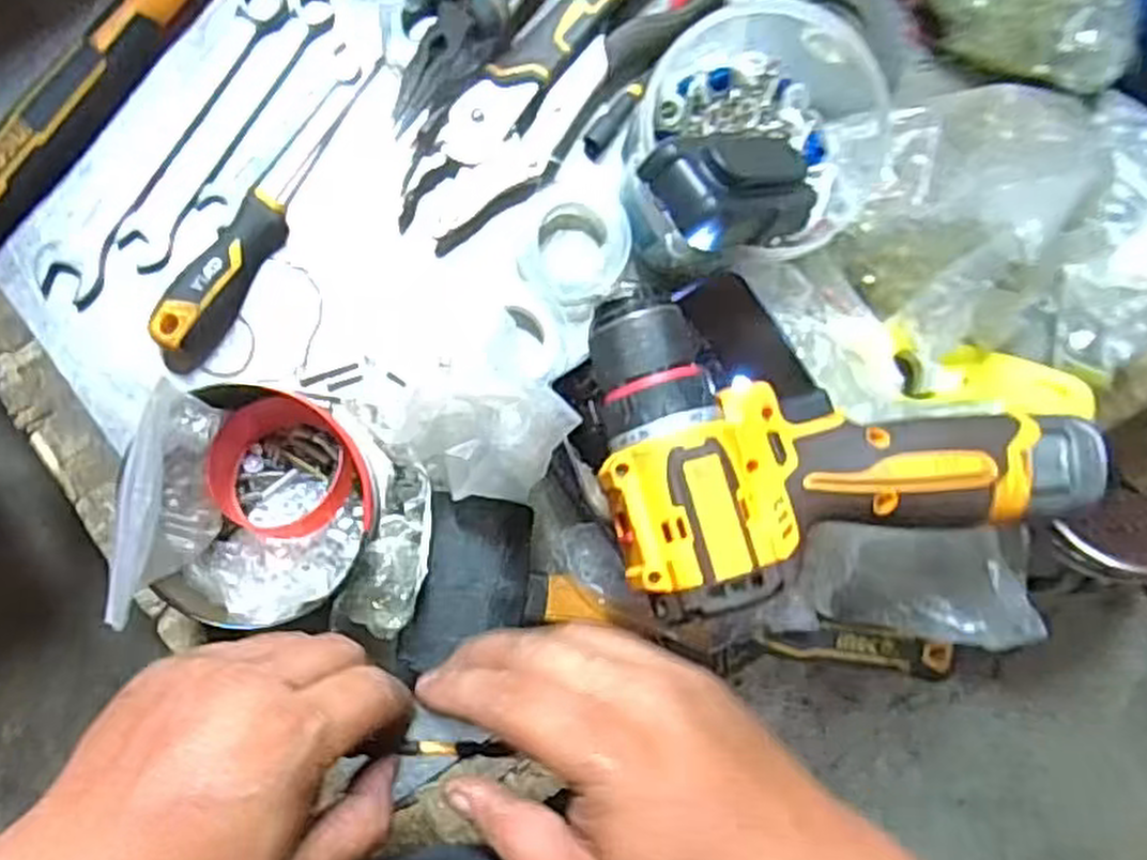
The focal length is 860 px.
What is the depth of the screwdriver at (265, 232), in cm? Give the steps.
Edges: (382, 56), (163, 361)
Real size parallel to the image plane ≈ 20.1 cm
Size in the image = √((382 − 163)² + (361 − 56)²) = 375 px
Depth = focal length × real size / size in the image = 860 × 20.1 / 375 = 46.1 cm
